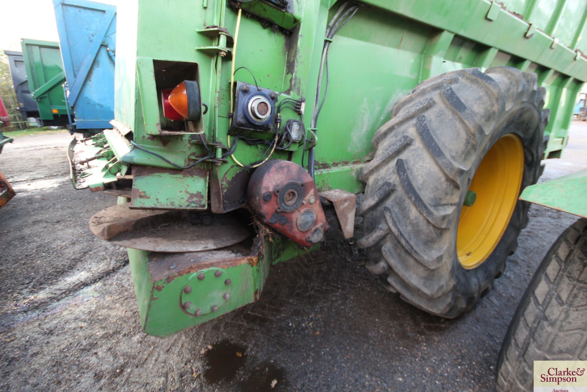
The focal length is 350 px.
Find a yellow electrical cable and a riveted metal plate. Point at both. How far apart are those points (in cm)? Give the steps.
Yellow electrical cable: at (230, 97), depth ≈ 156.2 cm
Riveted metal plate: at (206, 292), depth ≈ 155.1 cm
Difference in the image plane ≈ 86.9 cm
Depth difference = 156.2 - 155.1 = 1.1 cm
Straight-line distance = √(difference in the image plane² + depth difference²) = √(86.9² + 1.1²) = 86.9 cm
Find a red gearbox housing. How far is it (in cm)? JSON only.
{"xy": [287, 201], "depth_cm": 167.5}
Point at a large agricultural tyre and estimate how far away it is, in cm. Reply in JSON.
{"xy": [442, 180], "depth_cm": 167.1}
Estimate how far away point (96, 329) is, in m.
2.178
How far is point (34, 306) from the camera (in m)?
2.409
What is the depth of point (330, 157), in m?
2.212
